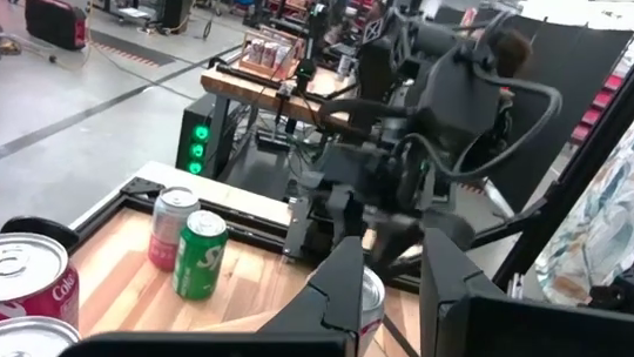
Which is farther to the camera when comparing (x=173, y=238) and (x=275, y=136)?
(x=275, y=136)

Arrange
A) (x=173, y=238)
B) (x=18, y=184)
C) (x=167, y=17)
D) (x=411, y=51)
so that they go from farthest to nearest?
(x=167, y=17), (x=18, y=184), (x=173, y=238), (x=411, y=51)

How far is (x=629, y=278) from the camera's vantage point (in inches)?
27.47

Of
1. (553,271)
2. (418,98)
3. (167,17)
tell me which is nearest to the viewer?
(418,98)

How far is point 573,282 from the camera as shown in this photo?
7.809ft

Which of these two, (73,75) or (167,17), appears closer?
(73,75)

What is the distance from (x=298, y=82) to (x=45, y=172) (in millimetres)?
1482

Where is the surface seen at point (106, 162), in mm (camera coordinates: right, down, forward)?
(-1278, -95, 2337)

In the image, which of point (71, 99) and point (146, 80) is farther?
point (146, 80)

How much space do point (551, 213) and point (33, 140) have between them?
2689mm

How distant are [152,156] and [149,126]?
1.537ft

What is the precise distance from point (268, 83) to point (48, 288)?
5.345 ft

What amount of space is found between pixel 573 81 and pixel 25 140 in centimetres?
408.3

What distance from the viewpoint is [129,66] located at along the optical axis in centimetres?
387.1

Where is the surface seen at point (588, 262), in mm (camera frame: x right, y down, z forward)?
(1689, 521, 2282)

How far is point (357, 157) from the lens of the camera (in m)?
0.339

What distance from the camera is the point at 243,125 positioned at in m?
2.858

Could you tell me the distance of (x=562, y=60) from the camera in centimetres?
334.1

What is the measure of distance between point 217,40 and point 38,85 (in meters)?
2.750

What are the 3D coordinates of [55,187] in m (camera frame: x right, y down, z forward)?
(-1.357, 0.047, 2.000)

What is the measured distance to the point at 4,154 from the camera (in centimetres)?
211.0

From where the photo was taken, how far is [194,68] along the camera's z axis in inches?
175.22

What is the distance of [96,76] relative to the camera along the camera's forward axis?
133.87 inches
